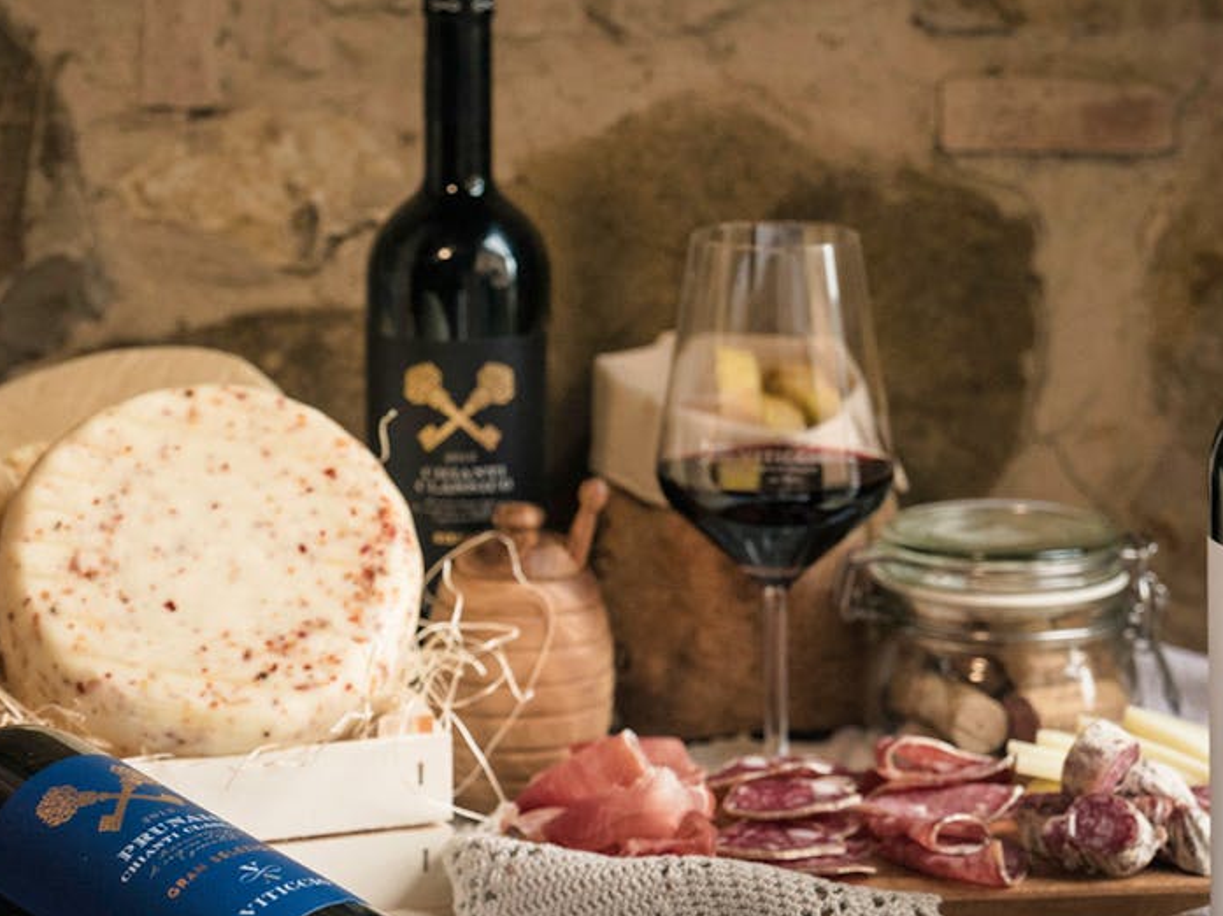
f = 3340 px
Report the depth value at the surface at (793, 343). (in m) Approximately 1.29 metres
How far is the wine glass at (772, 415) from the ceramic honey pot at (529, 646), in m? Approximately 0.13 metres
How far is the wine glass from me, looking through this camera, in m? Approximately 1.30 metres
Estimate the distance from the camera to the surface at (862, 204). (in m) Approximately 1.61 metres
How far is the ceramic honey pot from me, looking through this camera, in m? Approximately 1.30 metres
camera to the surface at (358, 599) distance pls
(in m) Approximately 1.22 metres
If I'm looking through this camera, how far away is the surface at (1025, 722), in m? Approximately 1.30 metres
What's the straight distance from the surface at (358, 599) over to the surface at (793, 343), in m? Approximately 0.20 metres
